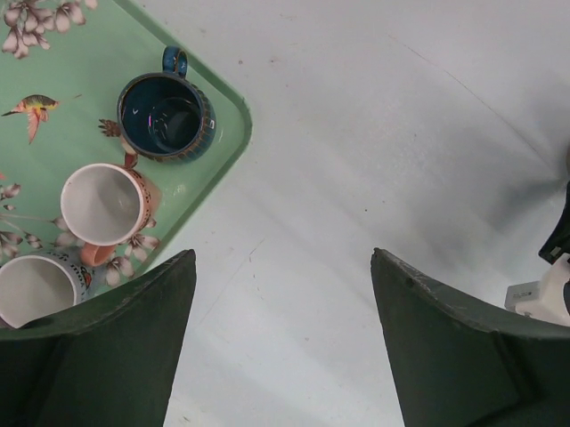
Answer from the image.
**Question:** Vector, fingertips to the mug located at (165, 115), camera axes x right, y down, z forward, inches.
**Answer:** (-5.0, -4.8, 8.3)

